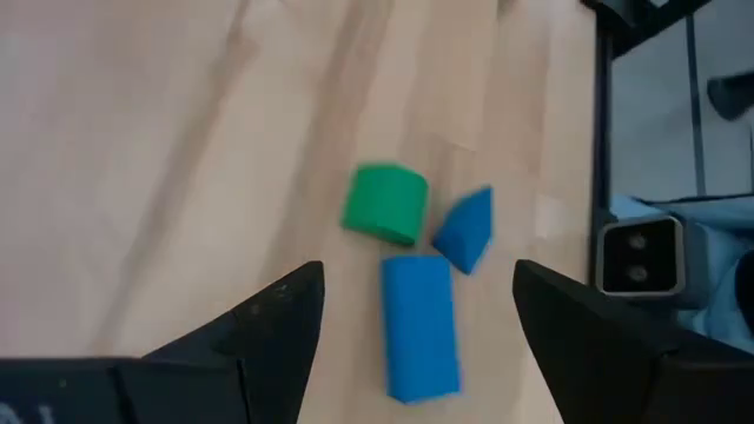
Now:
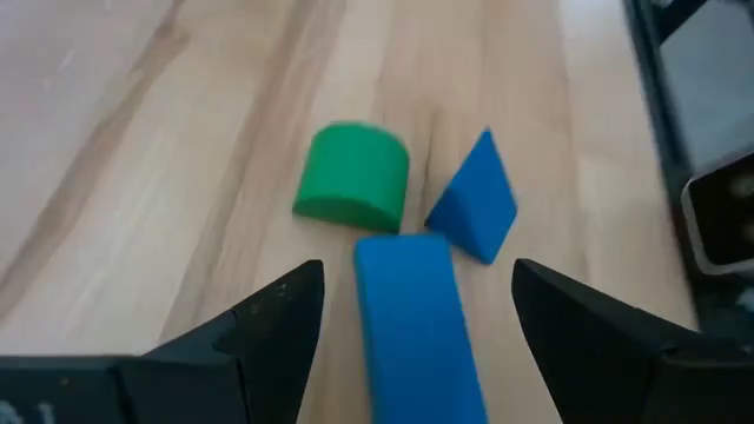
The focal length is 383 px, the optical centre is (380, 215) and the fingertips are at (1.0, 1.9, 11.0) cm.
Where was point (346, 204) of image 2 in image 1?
[381, 229]
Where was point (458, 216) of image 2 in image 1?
[456, 243]
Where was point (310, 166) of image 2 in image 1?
[356, 195]
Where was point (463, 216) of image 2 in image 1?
[459, 243]
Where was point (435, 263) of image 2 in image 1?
[438, 277]
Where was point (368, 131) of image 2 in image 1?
[402, 172]
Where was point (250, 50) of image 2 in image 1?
[305, 71]
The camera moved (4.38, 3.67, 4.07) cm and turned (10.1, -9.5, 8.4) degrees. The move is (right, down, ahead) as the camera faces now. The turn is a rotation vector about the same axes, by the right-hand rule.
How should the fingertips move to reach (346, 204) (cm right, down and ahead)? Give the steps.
In image 1: (381, 229)
Lens distortion: small
Corrected for the turn = (381, 229) rotated by (-10.1, 9.5, -8.4) degrees = (453, 293)
Parallax in x = 453 - 346 = 107 px
Pixels from centre = 453 - 380 = 73 px
Depth = (focal length · move right - pixels from centre · move ahead) / parallax = (383 · 4.38 - 73 · 4.07) / 107 = (1677.54 - 297.11) / 107 = 1380.43 / 107 = 12.9 cm
Right of the camera = (x - centre x) · depth / focal length = (346 - 380) · 12.9 / 383 = -1.1 cm
Down from the camera = (y - centre y) · depth / focal length = (204 - 215) · 12.9 / 383 = -0.4 cm
From the fingertips = (right, down, depth) - fingertips = (-1.1, -0.4, 12.9) - (1.0, 1.9, 11.0) = (-2.1, -2.3, 1.9) cm
Is that point where the fingertips would close? no
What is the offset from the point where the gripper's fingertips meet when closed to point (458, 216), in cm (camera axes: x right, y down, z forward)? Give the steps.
In image 1: (456, 243)
Lens distortion: small
Corrected for the turn = (456, 243) rotated by (-10.1, 9.5, -8.4) degrees = (537, 298)
Parallax in y = 298 - 216 = 82 px
Pixels from centre = 298 - 215 = 83 px
Depth = (focal length · move down - pixels from centre · move ahead) / parallax = (383 · 3.67 - 83 · 4.07) / 82 = (1405.61 - 337.81) / 82 = 1067.8 / 82 = 13.0 cm
Right of the camera = (x - centre x) · depth / focal length = (458 - 380) · 13.0 / 383 = 2.6 cm
Down from the camera = (y - centre y) · depth / focal length = (216 - 215) · 13.0 / 383 = 0.0 cm
From the fingertips = (right, down, depth) - fingertips = (2.6, 0.0, 13.0) - (1.0, 1.9, 11.0) = (1.6, -1.9, 2.0) cm
Is that point where the fingertips would close? no
